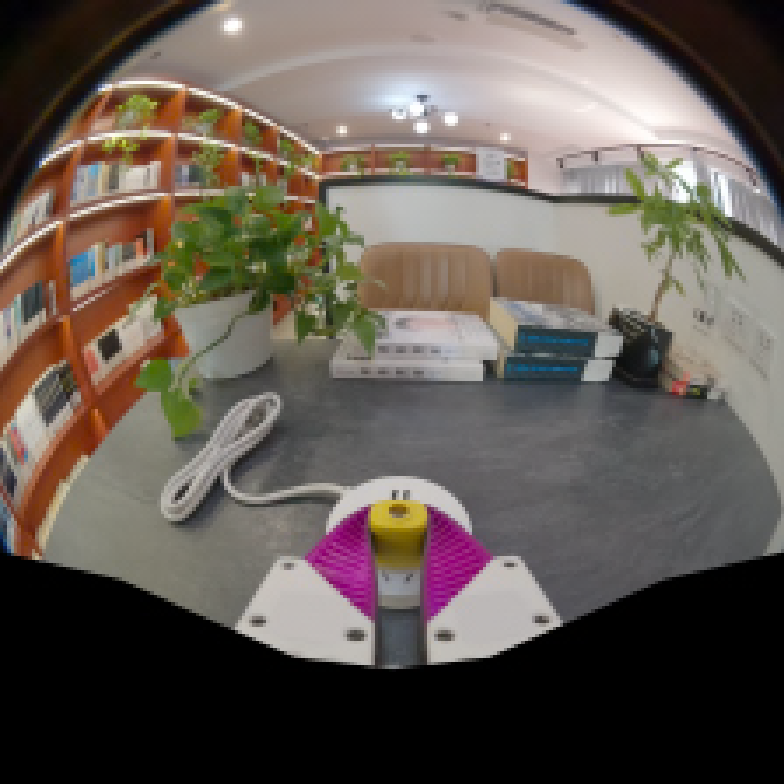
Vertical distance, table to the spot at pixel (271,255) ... 17.8 cm.
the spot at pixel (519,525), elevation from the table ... 0.0 cm.
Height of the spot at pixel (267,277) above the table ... 14.8 cm.
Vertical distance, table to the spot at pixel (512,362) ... 3.0 cm.
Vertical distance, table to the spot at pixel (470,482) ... 0.0 cm.
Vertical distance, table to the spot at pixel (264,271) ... 15.7 cm.
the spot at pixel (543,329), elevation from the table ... 8.1 cm.
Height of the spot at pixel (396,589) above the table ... 3.1 cm.
